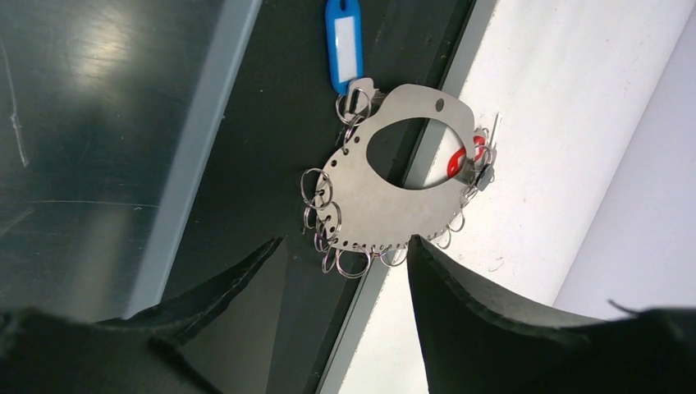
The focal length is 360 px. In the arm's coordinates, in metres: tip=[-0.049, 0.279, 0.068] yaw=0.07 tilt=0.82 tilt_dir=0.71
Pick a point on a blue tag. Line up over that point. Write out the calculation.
Blue tag: at (344, 36)
Where the gripper would land: (276, 200)
Offset right in the picture ≈ 0.042 m
Offset up in the picture ≈ 0.079 m
Picture right, in the arm's axes = (cos(yaw), sin(yaw)) = (cos(0.07), sin(0.07)) = (0.998, 0.070)
Picture up, in the arm's axes = (-sin(yaw), cos(yaw)) = (-0.070, 0.998)
Move = offset right * picture right + offset up * picture up = 0.042 * (0.998, 0.070) + 0.079 * (-0.070, 0.998) = (0.036, 0.082) m
Goal = tip + move = (-0.049, 0.279) + (0.036, 0.082) = (-0.013, 0.361) m
Distance to move = sqrt(0.036^2 + 0.082^2) = 0.090 m
Lined up already (within 0.02 m)? 0.090 >= 0.02, so no
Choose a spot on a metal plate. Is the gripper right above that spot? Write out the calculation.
Metal plate: at (387, 213)
Where the gripper would land: (276, 200)
Offset right in the picture ≈ 0.082 m
Offset up in the picture ≈ -0.033 m
Picture right, in the arm's axes = (cos(yaw), sin(yaw)) = (cos(0.07), sin(0.07)) = (0.998, 0.070)
Picture up, in the arm's axes = (-sin(yaw), cos(yaw)) = (-0.070, 0.998)
Move = offset right * picture right + offset up * picture up = 0.082 * (0.998, 0.070) + (-0.033) * (-0.070, 0.998) = (0.084, -0.027) m
Goal = tip + move = (-0.049, 0.279) + (0.084, -0.027) = (0.035, 0.252) m
Distance to move = sqrt(0.084^2 + (-0.027)^2) = 0.088 m
Lined up (within 0.02 m)? 0.088 >= 0.02, so no
